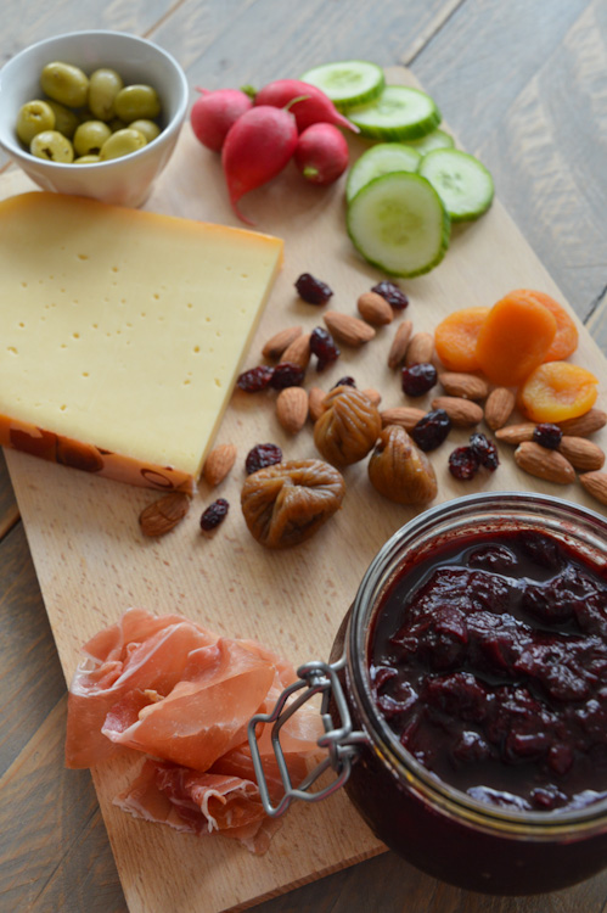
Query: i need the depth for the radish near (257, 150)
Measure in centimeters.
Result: That's 57.0 cm.
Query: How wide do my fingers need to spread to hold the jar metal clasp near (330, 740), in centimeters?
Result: My estimate is 3.6 cm.
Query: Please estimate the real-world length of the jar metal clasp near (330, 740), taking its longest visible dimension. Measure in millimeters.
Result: Probably 51 mm.
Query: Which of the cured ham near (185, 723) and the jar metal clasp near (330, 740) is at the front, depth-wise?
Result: The closer one is the jar metal clasp.
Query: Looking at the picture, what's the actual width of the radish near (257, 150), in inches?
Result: Probably around 1.2 in.
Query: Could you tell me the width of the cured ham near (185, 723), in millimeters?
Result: Probably around 79 mm.
